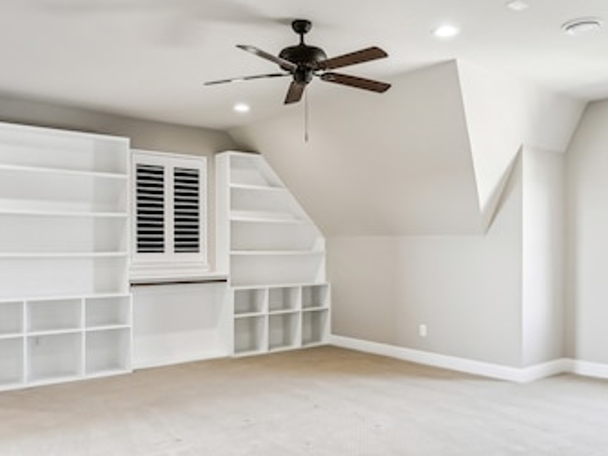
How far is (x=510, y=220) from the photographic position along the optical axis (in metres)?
5.52

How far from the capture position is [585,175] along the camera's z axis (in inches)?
225

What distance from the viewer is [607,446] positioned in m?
3.71

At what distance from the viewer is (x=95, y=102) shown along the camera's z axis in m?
5.71

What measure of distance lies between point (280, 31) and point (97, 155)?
2.99 m

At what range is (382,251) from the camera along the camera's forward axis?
6795mm

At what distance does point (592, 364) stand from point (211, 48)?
451 cm

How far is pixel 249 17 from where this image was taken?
3.59 m

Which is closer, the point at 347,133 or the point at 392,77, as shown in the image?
the point at 392,77

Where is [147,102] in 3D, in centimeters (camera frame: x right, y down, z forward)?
(-148, -119, 569)

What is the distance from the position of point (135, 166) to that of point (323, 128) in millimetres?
2045

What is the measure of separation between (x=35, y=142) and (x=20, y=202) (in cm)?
59

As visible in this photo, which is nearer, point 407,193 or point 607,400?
point 607,400

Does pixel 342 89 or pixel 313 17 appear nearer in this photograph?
pixel 313 17

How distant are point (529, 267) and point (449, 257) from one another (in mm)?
846

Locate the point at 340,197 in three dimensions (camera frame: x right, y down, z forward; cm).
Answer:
(42, -35, 674)

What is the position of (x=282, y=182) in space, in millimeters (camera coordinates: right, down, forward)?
(-260, -551, 7224)

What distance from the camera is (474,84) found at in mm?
4679

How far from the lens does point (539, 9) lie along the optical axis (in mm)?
3457

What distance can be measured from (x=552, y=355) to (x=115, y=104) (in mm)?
4877

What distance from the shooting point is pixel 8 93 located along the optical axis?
541 centimetres

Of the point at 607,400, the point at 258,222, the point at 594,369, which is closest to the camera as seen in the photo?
the point at 607,400

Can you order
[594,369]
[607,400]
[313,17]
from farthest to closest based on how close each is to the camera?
[594,369] > [607,400] > [313,17]
